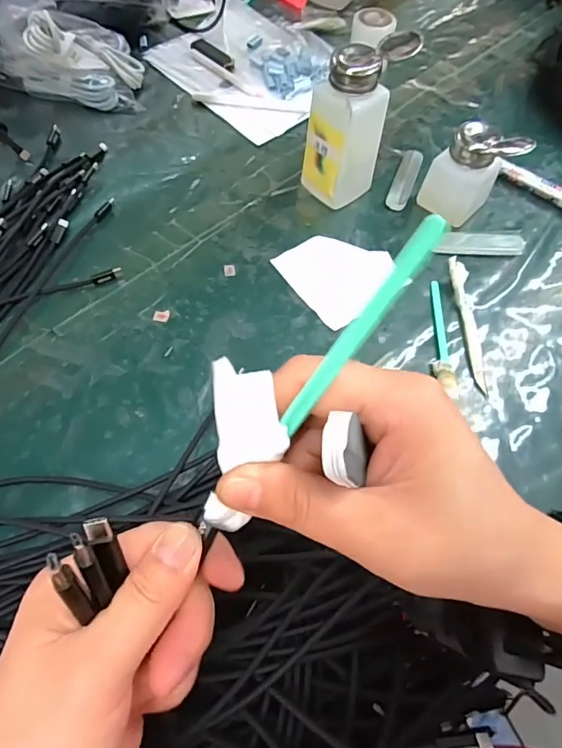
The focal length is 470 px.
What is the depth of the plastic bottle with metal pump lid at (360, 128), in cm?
40.9
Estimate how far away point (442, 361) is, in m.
0.38
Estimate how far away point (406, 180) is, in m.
0.47
